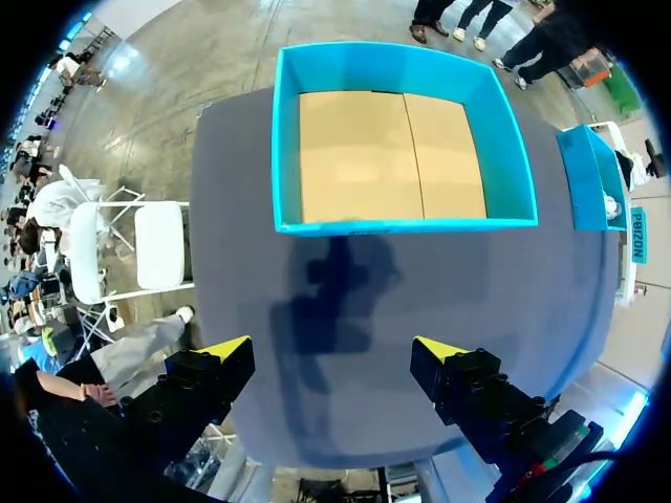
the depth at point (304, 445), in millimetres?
Roughly 403 millimetres from the viewpoint.
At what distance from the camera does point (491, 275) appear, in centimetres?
I'd estimate 36.9 centimetres.
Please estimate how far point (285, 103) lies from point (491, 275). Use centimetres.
My estimate is 48.0 centimetres.
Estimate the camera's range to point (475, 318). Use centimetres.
Looks like 37.4 centimetres.
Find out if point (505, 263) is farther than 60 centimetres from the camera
no
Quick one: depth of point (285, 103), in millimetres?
257 millimetres.
